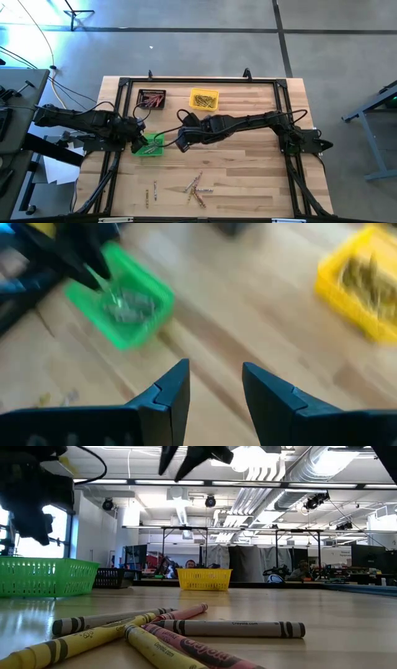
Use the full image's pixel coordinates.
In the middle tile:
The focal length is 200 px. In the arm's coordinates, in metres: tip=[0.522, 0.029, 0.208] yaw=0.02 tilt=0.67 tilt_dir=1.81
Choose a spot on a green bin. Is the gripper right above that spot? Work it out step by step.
Green bin: at (121, 300)
Going straight down, the gripper lands at: (233, 386)
Gap right in the image ≈ -0.194 m
Gap up in the image ≈ 0.152 m
Image right, in the arm's axes = (cos(yaw), sin(yaw)) = (cos(0.02), sin(0.02)) = (1.000, 0.020)
Image up, in the arm's axes = (-sin(yaw), cos(yaw)) = (-0.020, 1.000)
Move = gap right × image right + gap up × image up = -0.194 × (1.000, 0.020) + 0.152 × (-0.020, 1.000) = (-0.197, 0.148) m
New position = tip + move = (0.522, 0.029) + (-0.197, 0.148) = (0.325, 0.177) m
Distance to move = √((-0.197)² + 0.148²) = 0.246 m
Lined up (within 0.02 m)? 0.246 ≥ 0.02, so no
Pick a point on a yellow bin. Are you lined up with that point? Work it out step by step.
Yellow bin: at (359, 291)
Going straight down, the gripper lands at: (233, 386)
Gap right in the image ≈ 0.198 m
Gap up in the image ≈ 0.139 m
Image right, in the arm's axes = (cos(yaw), sin(yaw)) = (cos(0.02), sin(0.02)) = (1.000, 0.020)
Image up, in the arm's axes = (-sin(yaw), cos(yaw)) = (-0.020, 1.000)
Move = gap right × image right + gap up × image up = 0.198 × (1.000, 0.020) + 0.139 × (-0.020, 1.000) = (0.195, 0.143) m
New position = tip + move = (0.522, 0.029) + (0.195, 0.143) = (0.717, 0.172) m
Distance to move = √(0.195² + 0.143²) = 0.242 m
Lined up (within 0.02 m)? 0.242 ≥ 0.02, so no
